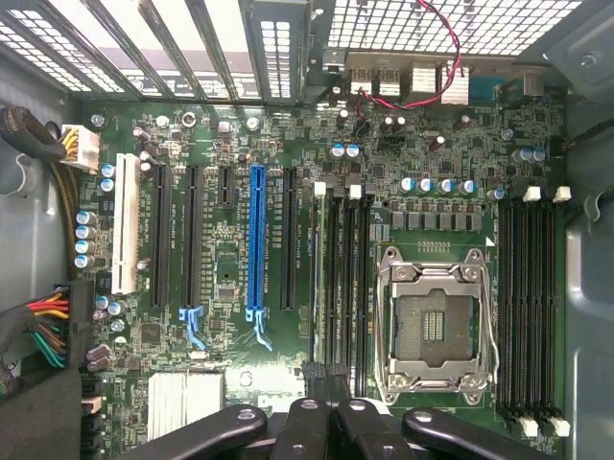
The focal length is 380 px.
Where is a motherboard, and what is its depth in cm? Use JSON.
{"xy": [267, 240], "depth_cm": 24.7}
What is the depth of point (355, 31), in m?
0.197
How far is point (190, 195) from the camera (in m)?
0.237
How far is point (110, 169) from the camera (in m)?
0.236
